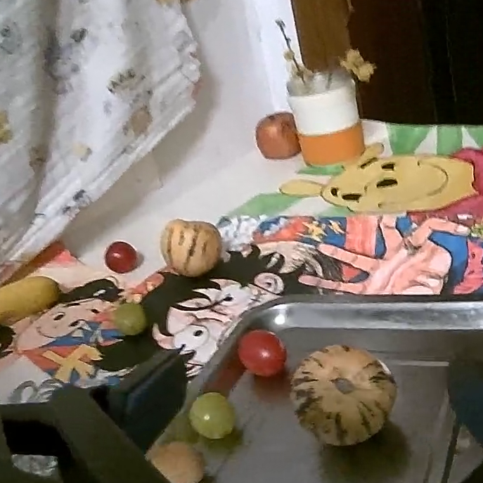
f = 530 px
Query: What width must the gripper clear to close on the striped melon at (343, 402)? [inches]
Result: That'd be about 2.0 in.
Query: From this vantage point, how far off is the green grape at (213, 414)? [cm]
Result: 27.6 cm, roughly.
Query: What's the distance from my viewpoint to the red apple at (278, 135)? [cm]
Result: That's 67.0 cm.
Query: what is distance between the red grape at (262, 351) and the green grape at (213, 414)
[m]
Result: I get 0.054 m.
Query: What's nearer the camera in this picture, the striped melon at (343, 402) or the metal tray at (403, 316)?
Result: The nearer one is the striped melon.
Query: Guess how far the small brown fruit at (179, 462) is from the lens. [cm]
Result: That's 24.3 cm.
